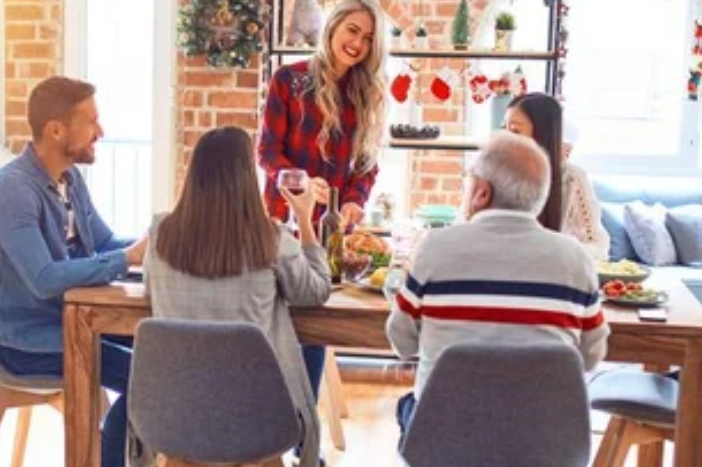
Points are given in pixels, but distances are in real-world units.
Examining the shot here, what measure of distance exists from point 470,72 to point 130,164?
77.2 inches

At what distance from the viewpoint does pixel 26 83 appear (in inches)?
265

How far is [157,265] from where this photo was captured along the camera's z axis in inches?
135

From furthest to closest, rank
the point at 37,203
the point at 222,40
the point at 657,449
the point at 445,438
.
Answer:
1. the point at 222,40
2. the point at 657,449
3. the point at 37,203
4. the point at 445,438

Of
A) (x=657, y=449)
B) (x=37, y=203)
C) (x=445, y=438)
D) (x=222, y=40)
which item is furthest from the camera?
(x=222, y=40)

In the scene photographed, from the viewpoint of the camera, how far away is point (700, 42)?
25.0 feet

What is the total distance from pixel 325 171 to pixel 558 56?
169 cm

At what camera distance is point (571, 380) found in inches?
120

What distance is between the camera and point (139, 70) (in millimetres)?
6604

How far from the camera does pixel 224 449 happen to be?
10.8 ft

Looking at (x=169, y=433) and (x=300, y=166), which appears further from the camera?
(x=300, y=166)

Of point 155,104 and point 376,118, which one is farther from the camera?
point 155,104

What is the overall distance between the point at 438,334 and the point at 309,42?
2863 mm

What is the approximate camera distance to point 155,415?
3284 millimetres

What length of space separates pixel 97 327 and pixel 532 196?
124cm

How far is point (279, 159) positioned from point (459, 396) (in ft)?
5.79

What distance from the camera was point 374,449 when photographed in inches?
199

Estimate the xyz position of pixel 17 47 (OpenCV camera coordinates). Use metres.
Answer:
(-1.63, -0.91, 6.68)

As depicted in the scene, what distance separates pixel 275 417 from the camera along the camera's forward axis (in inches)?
129

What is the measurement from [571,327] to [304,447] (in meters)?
0.79

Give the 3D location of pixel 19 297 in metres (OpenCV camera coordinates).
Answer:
(-0.96, 0.19, 3.96)

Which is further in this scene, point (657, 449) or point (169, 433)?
point (657, 449)

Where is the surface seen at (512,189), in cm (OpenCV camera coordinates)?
(37, -10, 323)
